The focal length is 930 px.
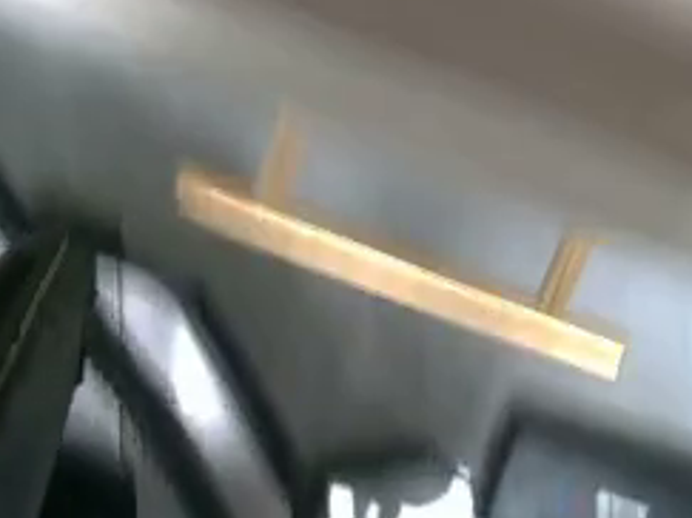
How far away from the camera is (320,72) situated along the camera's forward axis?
0.624 feet

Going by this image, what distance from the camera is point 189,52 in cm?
18.6

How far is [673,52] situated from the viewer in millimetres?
350

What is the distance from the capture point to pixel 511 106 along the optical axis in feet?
0.64

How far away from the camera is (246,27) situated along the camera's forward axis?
0.19 m

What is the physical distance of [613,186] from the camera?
19.0 centimetres

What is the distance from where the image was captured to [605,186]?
19.0 centimetres
